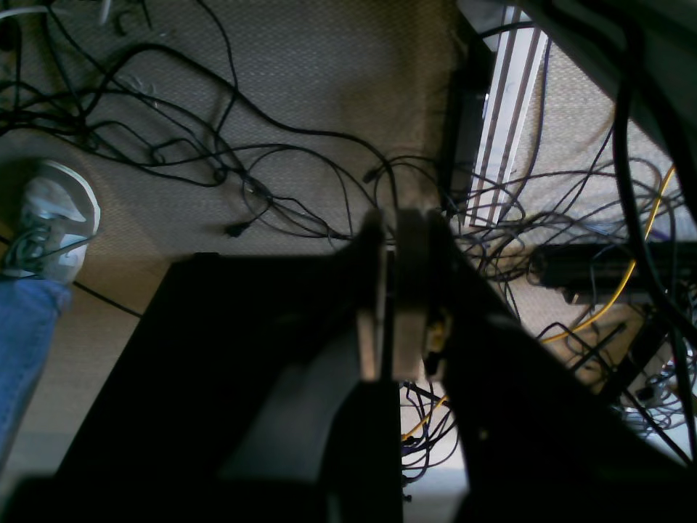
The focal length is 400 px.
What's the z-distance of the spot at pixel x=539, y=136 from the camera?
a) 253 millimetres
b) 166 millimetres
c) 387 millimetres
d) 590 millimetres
d
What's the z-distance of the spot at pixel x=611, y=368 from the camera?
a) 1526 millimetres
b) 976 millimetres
b
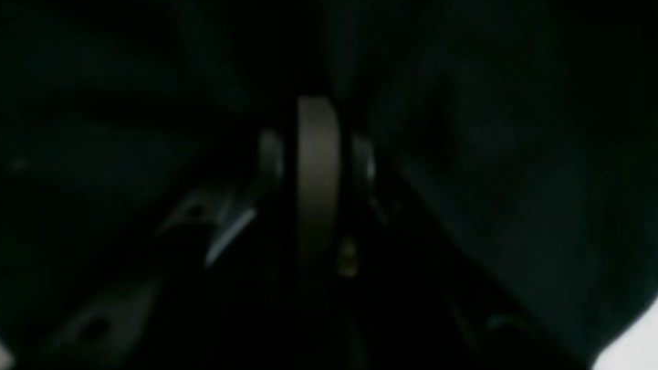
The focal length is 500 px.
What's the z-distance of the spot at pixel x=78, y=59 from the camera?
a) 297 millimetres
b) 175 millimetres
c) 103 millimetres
c
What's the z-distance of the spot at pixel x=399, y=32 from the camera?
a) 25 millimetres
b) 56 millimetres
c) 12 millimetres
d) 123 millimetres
d
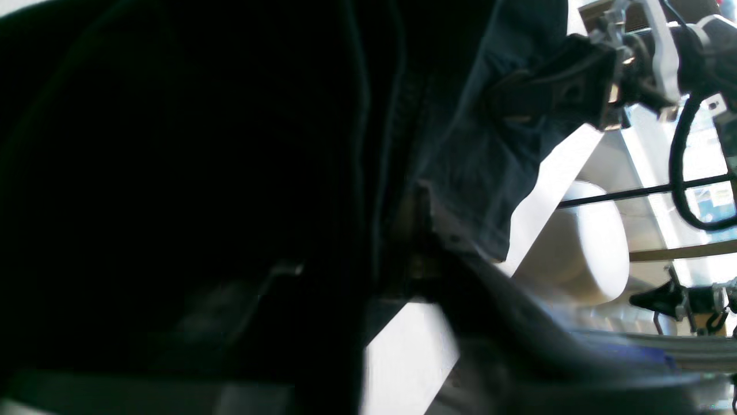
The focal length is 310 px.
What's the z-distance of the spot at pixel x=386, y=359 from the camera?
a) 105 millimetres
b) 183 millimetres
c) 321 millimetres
b
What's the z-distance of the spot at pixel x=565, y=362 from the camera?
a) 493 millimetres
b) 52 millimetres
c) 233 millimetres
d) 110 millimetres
b
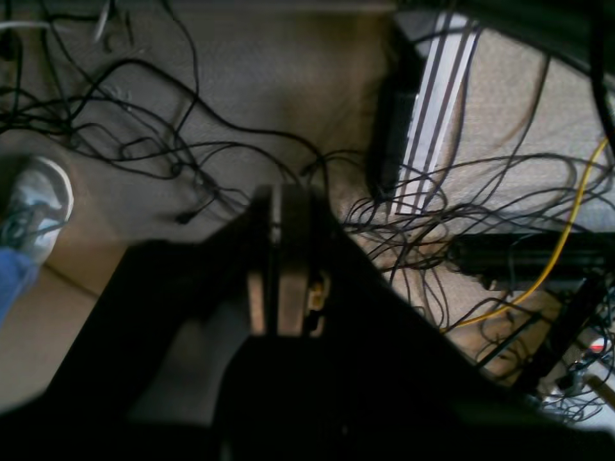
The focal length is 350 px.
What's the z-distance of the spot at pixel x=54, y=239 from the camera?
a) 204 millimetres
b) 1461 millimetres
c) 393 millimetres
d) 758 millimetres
d
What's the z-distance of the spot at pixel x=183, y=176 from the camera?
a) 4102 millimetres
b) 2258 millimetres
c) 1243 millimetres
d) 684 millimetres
d
